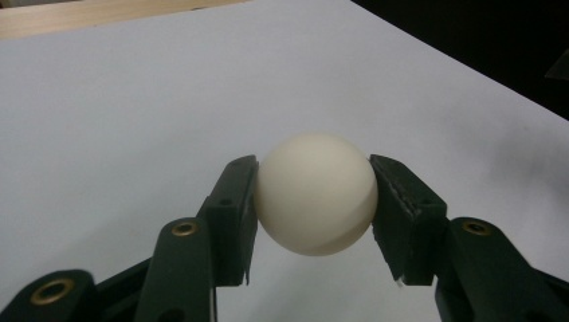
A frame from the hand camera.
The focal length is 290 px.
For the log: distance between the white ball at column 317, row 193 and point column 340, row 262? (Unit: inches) They're about 5.5 in apart.
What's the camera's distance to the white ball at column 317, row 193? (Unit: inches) 2.7 in from the camera.
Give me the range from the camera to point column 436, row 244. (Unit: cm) It's 6.8 cm away.
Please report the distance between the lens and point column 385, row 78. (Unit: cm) Depth: 36.1 cm.
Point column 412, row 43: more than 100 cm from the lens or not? no
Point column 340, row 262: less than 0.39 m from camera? yes
